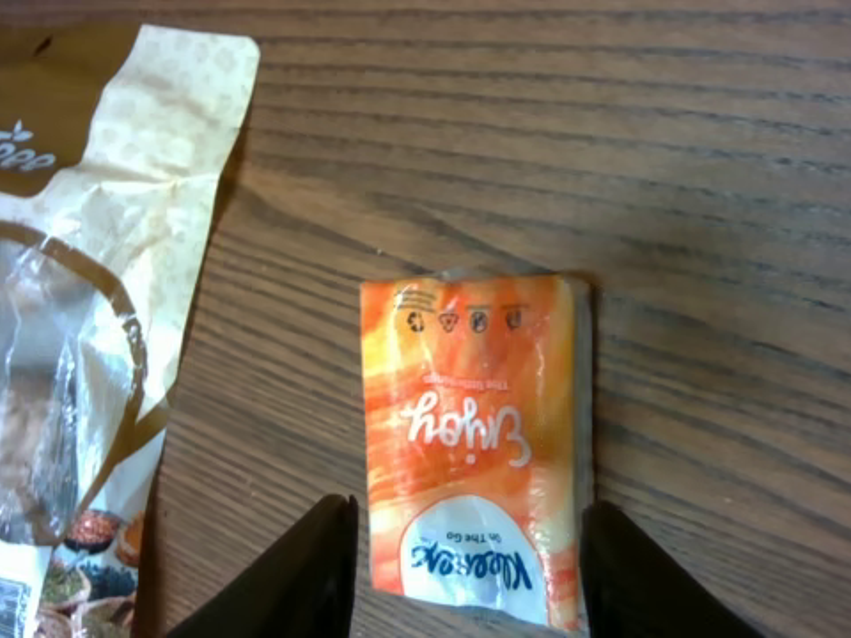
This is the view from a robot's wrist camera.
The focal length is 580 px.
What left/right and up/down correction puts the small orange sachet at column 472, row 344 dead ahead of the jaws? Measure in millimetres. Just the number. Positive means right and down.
(0, -16)

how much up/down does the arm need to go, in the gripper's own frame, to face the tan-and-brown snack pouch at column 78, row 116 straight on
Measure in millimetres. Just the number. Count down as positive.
-55

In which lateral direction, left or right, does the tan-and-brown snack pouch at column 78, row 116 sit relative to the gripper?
left

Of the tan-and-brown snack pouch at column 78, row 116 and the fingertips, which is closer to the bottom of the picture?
the fingertips

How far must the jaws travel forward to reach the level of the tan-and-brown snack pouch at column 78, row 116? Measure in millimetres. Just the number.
106

